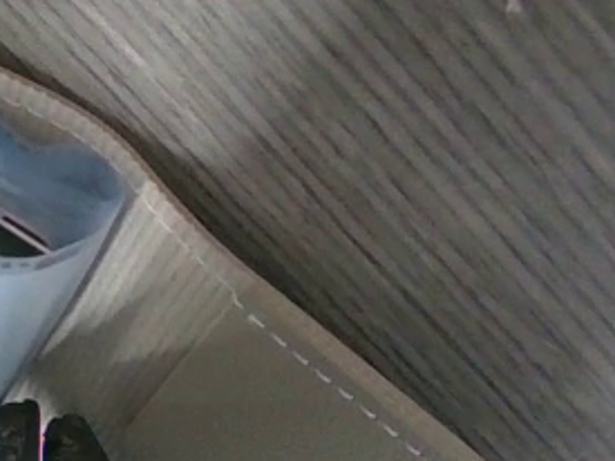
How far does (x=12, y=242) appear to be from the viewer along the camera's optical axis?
116mm

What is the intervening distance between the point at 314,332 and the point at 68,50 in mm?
45

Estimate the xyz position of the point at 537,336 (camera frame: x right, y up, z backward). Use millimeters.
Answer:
(24, -12, -114)

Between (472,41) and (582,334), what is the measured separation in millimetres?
36

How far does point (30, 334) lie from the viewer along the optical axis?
0.399ft

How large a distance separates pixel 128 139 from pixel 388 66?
3.1 centimetres

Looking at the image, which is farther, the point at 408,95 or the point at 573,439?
the point at 573,439

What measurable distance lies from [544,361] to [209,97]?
47 millimetres

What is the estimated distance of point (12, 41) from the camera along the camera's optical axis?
0.109m

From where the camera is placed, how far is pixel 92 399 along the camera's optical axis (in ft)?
0.447

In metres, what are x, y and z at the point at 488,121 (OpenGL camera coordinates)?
(0.016, 0.010, -0.100)

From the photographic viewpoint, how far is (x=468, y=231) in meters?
0.108

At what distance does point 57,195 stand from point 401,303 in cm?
4.2

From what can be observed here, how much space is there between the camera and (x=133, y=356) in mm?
130

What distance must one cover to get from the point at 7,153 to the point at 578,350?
0.223 feet

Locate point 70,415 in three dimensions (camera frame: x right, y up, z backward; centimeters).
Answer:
(-3.3, -2.6, -13.4)

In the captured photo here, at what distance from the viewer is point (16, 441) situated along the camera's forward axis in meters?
0.119

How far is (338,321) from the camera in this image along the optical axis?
0.121 metres

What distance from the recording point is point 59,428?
0.126 metres

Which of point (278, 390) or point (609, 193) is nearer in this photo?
point (609, 193)

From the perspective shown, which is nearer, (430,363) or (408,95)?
(408,95)
